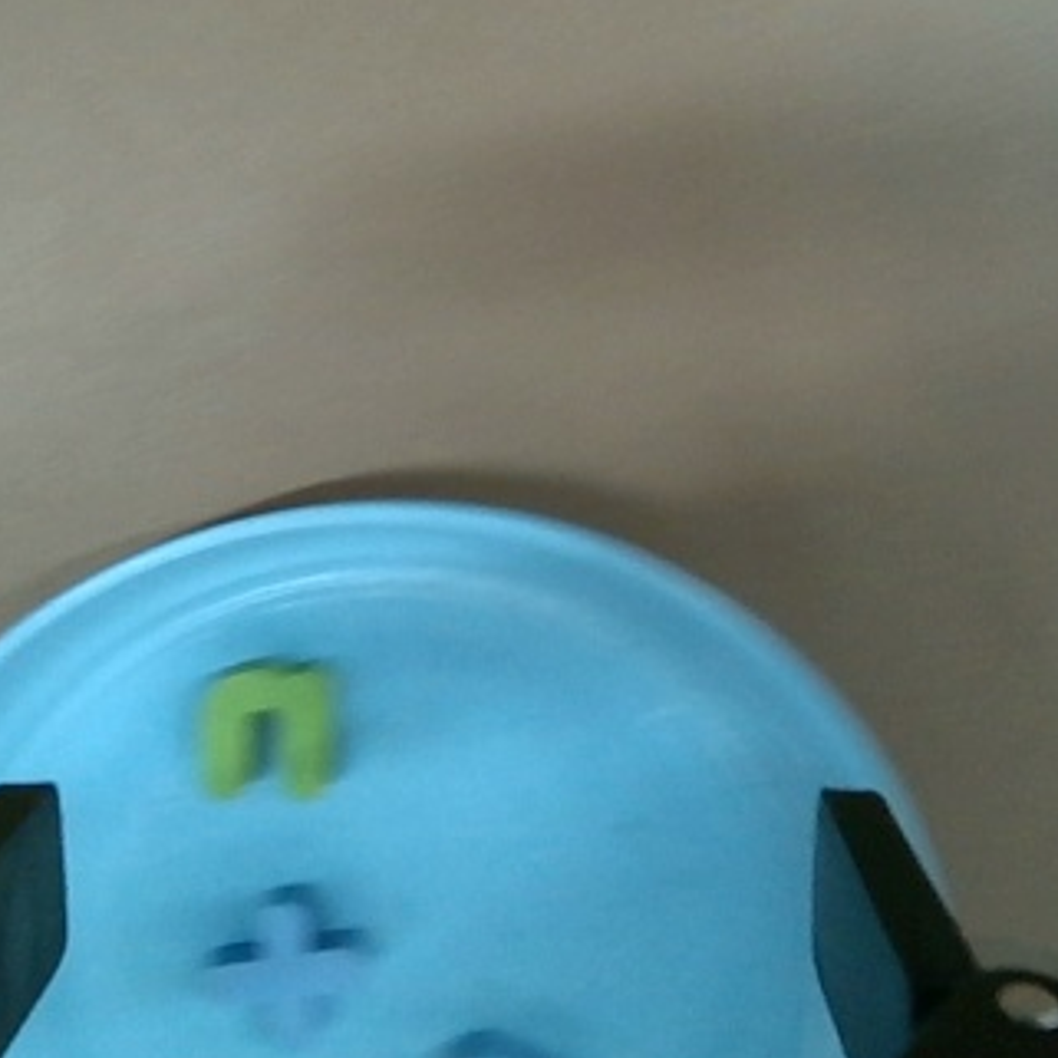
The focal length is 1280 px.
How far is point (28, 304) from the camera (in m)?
0.232
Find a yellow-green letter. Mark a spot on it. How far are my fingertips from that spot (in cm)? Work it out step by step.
Where the fingertips would meet: at (437, 859), depth ≈ 16.4 cm
Yellow-green letter: at (268, 687), depth ≈ 22.9 cm
Forward = object depth - fingertip depth = 22.9 - 16.4 = 6.5 cm
Right of the fingertips ≈ -3.4 cm
Down from the fingertips ≈ -0.7 cm
Straight-line distance = √(forward² + right² + down²) = √(6.5² + (-3.4)² + (-0.7)²) = 7.4 cm
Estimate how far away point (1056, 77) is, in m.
0.238
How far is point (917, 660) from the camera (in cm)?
24.8
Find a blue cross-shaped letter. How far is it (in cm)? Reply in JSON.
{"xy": [294, 964], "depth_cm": 23.8}
